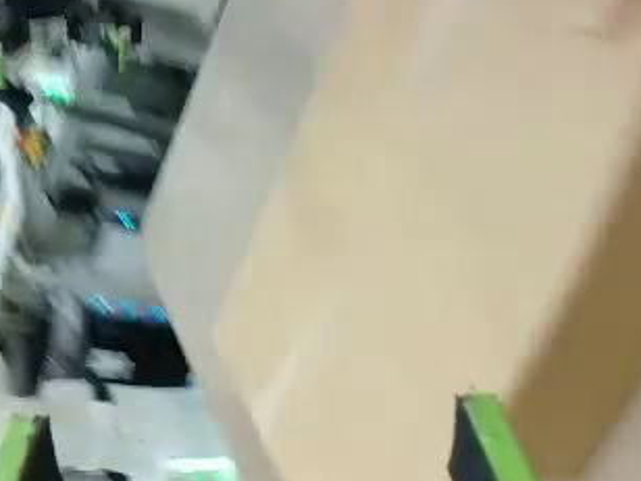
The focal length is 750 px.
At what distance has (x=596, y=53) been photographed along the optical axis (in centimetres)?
30.0

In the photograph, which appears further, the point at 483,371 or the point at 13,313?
the point at 13,313

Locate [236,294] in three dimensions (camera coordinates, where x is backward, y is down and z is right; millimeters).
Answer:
(-491, 36, -55)

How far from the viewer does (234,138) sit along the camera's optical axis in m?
0.81

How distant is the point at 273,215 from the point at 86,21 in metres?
0.24

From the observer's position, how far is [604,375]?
1.120 feet

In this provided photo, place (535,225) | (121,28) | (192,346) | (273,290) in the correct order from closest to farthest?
(535,225) → (273,290) → (121,28) → (192,346)

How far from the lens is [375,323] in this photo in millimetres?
391

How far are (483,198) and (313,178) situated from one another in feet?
0.48

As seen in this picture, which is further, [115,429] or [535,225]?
[115,429]

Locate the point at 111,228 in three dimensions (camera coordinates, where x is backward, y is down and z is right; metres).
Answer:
(-2.377, -0.038, -0.674)

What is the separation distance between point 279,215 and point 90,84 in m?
1.77

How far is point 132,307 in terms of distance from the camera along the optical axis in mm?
2466

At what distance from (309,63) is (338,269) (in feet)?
1.07

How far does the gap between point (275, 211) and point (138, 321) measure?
77.91 inches

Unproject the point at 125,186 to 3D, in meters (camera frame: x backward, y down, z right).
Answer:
(-2.308, -0.169, -0.608)

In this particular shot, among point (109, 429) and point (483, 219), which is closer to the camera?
point (483, 219)

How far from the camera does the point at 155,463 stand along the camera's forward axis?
0.88m

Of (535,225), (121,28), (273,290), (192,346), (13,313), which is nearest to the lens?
(535,225)

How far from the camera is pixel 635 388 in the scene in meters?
0.36

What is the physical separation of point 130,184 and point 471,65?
6.777ft

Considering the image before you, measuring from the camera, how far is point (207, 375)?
2.490ft

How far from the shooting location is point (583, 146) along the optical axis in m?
0.30
